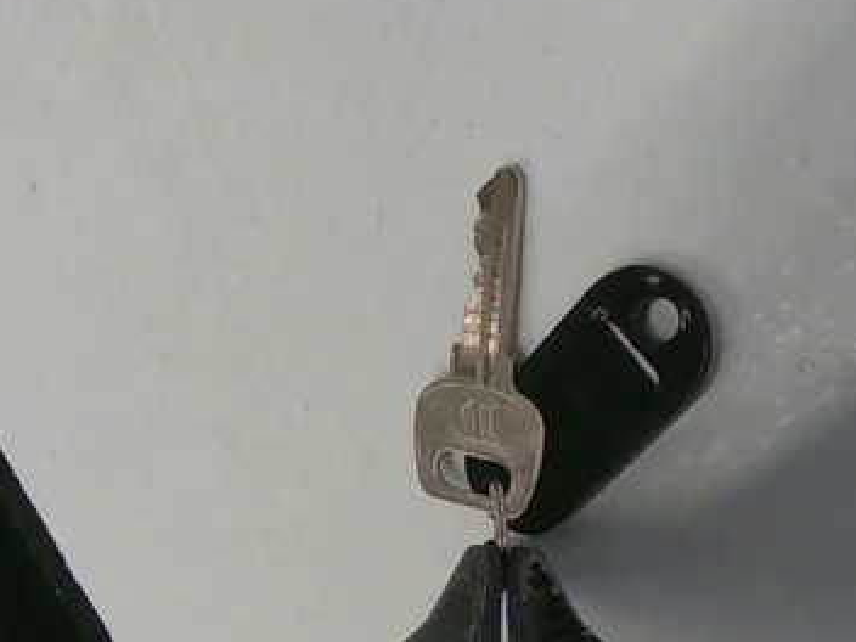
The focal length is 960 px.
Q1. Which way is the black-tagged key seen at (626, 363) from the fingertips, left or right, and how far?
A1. 0.7 in to the right

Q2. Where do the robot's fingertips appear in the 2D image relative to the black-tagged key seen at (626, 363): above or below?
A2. Below

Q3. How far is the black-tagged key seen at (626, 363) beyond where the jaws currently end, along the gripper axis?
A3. About 0.7 in

